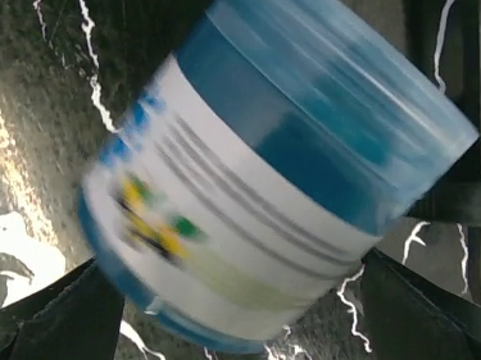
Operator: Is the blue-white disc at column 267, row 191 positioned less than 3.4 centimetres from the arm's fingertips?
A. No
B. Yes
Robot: A.
